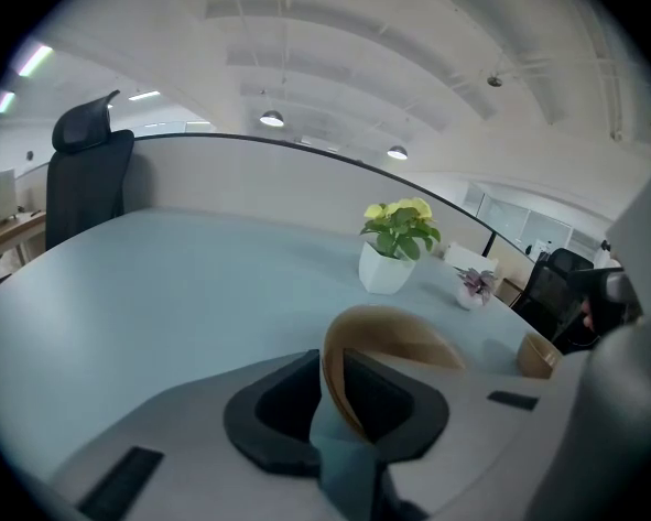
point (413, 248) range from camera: 0.213 m.
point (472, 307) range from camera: 0.264 m.
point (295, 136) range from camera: 4.602 m.
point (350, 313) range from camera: 0.130 m.
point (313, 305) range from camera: 0.197 m.
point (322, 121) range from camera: 4.250 m.
